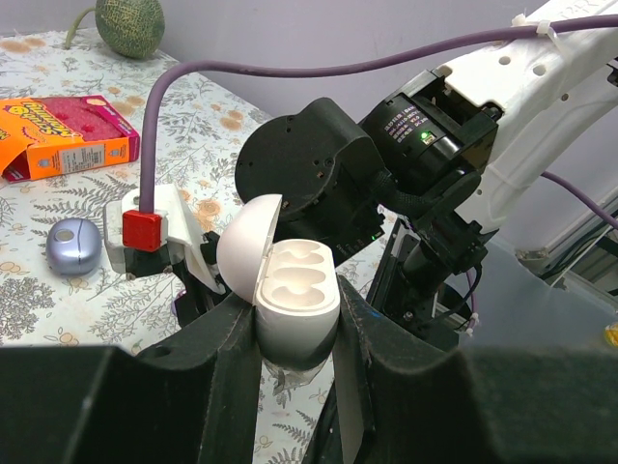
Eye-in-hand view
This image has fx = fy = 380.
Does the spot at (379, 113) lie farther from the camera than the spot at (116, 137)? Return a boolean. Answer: false
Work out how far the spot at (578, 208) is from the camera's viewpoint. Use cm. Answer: 68.9
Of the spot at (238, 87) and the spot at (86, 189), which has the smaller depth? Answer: spot at (86, 189)
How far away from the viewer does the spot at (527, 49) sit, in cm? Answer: 24.2
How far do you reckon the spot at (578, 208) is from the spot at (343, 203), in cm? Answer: 68.9
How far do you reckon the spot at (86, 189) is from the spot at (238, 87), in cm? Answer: 46.1
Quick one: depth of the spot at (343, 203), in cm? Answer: 20.5
